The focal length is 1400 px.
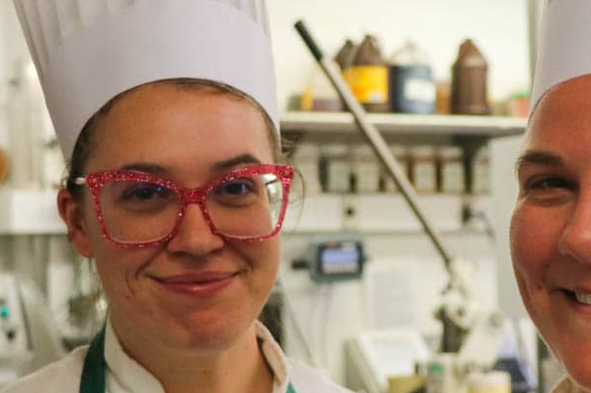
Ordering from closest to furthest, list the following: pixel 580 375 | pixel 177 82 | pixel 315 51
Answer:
pixel 580 375 < pixel 177 82 < pixel 315 51

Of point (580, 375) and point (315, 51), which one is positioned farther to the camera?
point (315, 51)

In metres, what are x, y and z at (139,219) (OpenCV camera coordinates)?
(-0.17, 0.03, 1.54)

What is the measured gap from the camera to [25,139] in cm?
588

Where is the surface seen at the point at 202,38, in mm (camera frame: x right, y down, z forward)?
(-106, -180, 1631)

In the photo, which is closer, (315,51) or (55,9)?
(55,9)

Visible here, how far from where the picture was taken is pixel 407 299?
627 cm

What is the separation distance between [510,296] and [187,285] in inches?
96.2

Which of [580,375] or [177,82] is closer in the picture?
[580,375]

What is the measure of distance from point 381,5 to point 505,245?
295 centimetres

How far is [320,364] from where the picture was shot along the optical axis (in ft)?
20.0

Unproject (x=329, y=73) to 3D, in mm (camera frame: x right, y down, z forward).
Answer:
(93, -332, 3838)

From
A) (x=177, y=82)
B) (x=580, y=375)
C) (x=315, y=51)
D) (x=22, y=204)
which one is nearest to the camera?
(x=580, y=375)

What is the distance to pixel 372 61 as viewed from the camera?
5.58 metres

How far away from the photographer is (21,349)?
4.75m

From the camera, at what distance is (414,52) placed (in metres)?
5.73

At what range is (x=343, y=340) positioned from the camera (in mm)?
6096

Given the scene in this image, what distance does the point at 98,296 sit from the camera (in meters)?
1.87

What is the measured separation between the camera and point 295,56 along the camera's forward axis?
605cm

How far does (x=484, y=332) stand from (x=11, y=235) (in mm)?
2609

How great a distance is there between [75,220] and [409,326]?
4.74 m

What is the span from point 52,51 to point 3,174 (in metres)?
4.47

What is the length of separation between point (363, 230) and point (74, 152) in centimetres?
459
